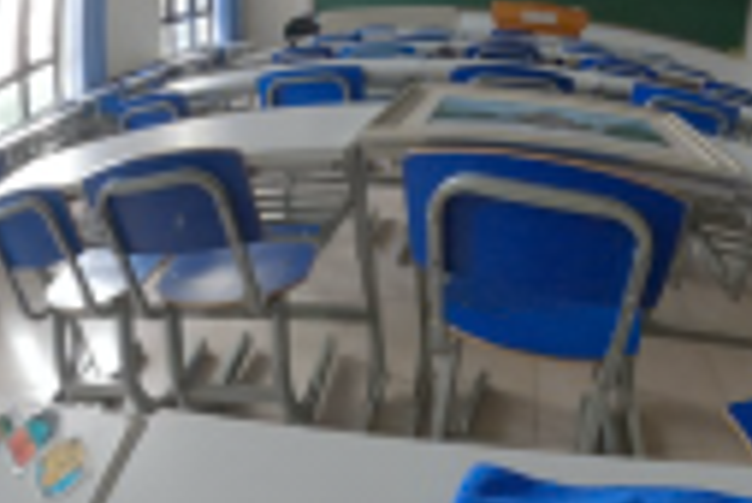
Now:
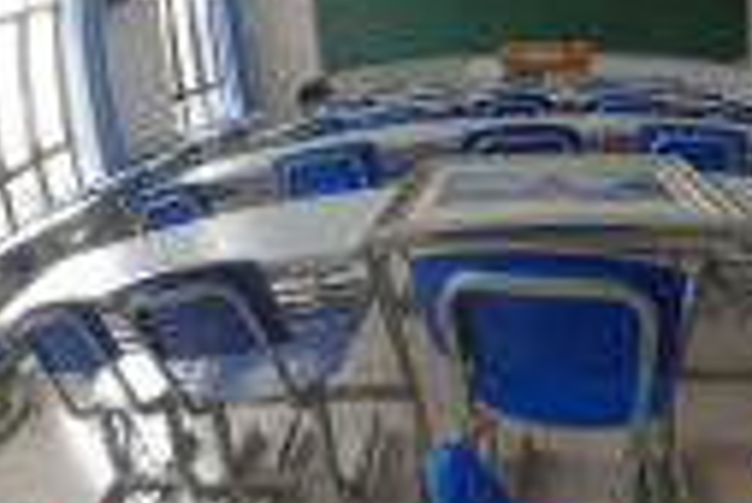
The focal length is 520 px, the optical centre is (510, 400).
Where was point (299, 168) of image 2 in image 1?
[283, 85]
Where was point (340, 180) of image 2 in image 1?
[324, 98]
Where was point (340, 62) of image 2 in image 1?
[331, 1]
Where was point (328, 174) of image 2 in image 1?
[313, 92]
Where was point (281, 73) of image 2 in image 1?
[271, 7]
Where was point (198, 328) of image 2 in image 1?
[168, 220]
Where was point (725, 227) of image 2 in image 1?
[719, 175]
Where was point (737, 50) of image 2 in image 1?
[732, 39]
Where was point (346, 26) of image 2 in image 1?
out of view
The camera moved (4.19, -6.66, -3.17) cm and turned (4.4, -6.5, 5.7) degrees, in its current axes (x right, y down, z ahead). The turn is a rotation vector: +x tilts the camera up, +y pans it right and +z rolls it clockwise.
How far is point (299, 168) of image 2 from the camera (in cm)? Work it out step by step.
In image 1: (283, 85)
Lens distortion: too large to triangulate
Estimated depth: about 157.2 cm
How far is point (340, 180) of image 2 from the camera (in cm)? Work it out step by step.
In image 1: (324, 98)
Lens distortion: too large to triangulate
Estimated depth: about 161.1 cm
